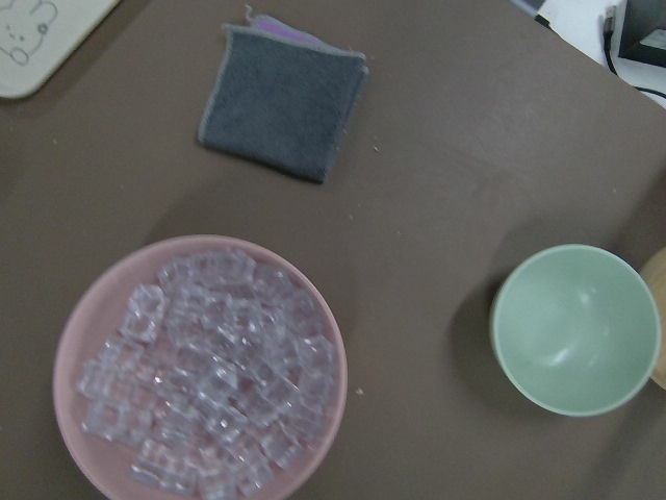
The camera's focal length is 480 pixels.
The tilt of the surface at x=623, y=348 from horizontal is 58°.
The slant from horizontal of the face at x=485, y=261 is 0°.
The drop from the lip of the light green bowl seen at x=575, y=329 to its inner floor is 4.7 cm.
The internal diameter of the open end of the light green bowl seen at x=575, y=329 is 12.6 cm.
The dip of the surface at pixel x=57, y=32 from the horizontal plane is 0°.
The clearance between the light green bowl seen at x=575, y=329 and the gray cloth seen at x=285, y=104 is 17.2 cm.
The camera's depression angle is 85°.
